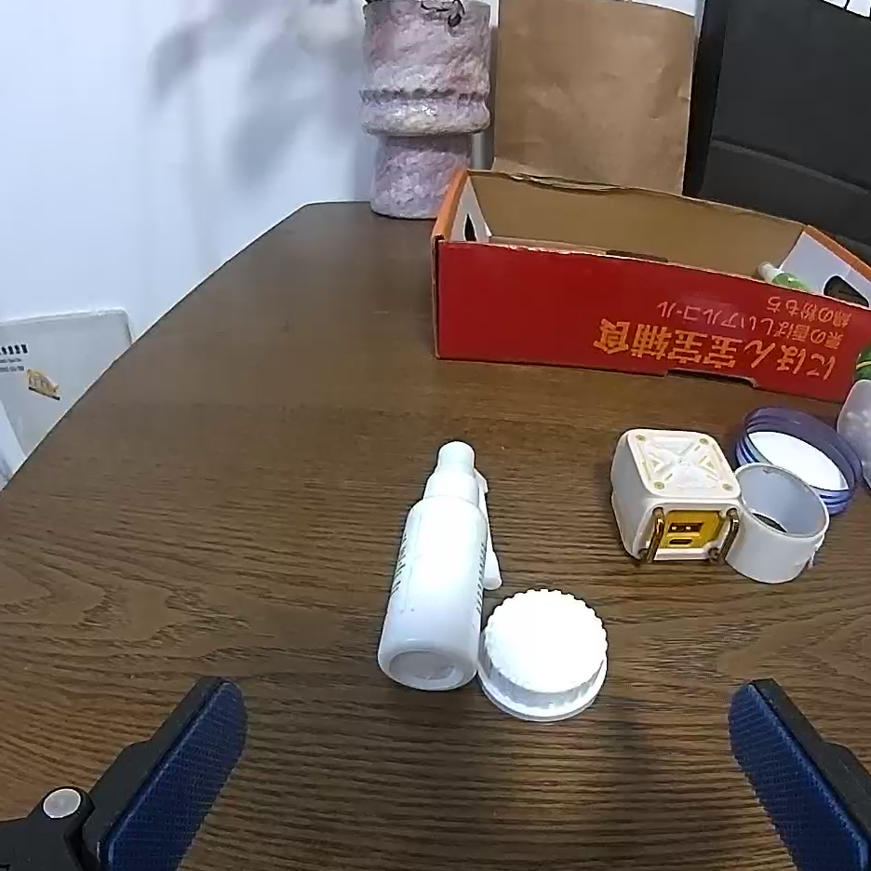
the round white ribbed lid at (543, 647) grasp width - 0.04m
the round white ribbed lid at (543, 647) depth - 0.16m
camera depth of the brown bag at (590, 75) - 0.45m
